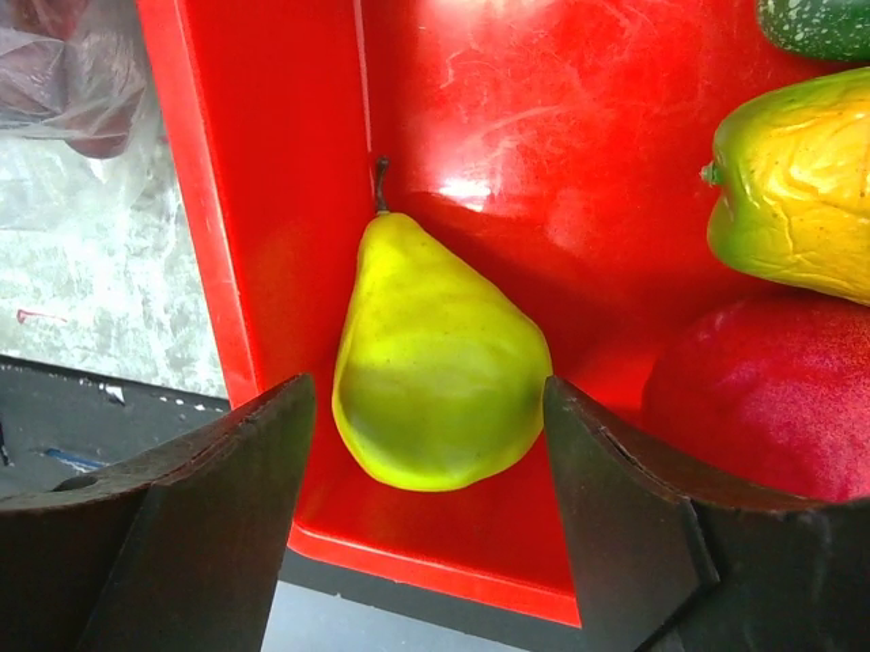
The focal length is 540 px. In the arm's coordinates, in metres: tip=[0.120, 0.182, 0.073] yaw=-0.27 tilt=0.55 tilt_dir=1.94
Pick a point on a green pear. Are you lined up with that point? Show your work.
Green pear: pixel (435, 360)
Going straight down, the gripper lands at: (426, 389)
Offset right in the picture ≈ 0.002 m
Offset up in the picture ≈ 0.010 m
Picture right, in the arm's axes = (cos(yaw), sin(yaw)) = (cos(-0.27), sin(-0.27)) = (0.964, -0.267)
Picture up, in the arm's axes = (-sin(yaw), cos(yaw)) = (0.267, 0.964)
Move = offset right × picture right + offset up × picture up = 0.002 × (0.964, -0.267) + 0.010 × (0.267, 0.964) = (0.005, 0.009) m
Target = tip + move = (0.120, 0.182) + (0.005, 0.009) = (0.125, 0.191) m
Length of the move = √(0.005² + 0.009²) = 0.010 m
Lined up (within 0.02 m)? 0.010 < 0.02, so yes
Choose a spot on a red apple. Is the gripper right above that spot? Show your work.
Red apple: pixel (775, 394)
Going straight down, the gripper lands at: (426, 389)
Offset right in the picture ≈ 0.085 m
Offset up in the picture ≈ 0.013 m
Picture right, in the arm's axes = (cos(yaw), sin(yaw)) = (cos(-0.27), sin(-0.27)) = (0.964, -0.267)
Picture up, in the arm's axes = (-sin(yaw), cos(yaw)) = (0.267, 0.964)
Move = offset right × picture right + offset up × picture up = 0.085 × (0.964, -0.267) + 0.013 × (0.267, 0.964) = (0.085, -0.010) m
Target = tip + move = (0.120, 0.182) + (0.085, -0.010) = (0.205, 0.172) m
Length of the move = √(0.085² + (-0.010)²) = 0.086 m
Lined up (within 0.02 m)? 0.086 ≥ 0.02, so no
